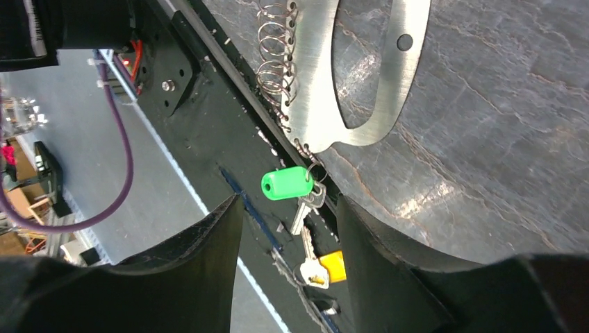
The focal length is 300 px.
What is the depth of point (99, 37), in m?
0.241
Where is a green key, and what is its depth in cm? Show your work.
Pixel: (287, 184)
Edges: (284, 168), (290, 198)
Apparent size = sqrt((290 - 284)**2 + (198 - 168)**2) = 31 px
Physical size ~ 2.2 cm
Distance = focal length * physical size / apparent size = 300 * 2.2 / 31 = 21.3 cm
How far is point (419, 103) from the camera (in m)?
0.160
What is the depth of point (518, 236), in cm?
15.2
